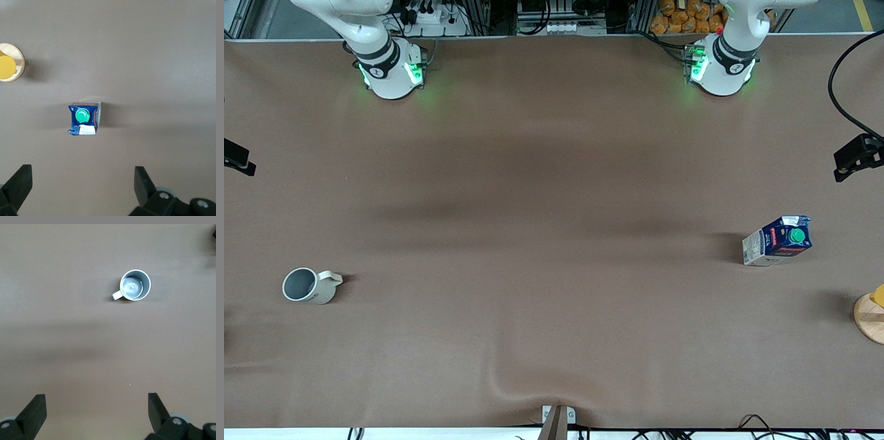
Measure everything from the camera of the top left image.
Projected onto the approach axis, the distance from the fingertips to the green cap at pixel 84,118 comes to 9.8 inches.
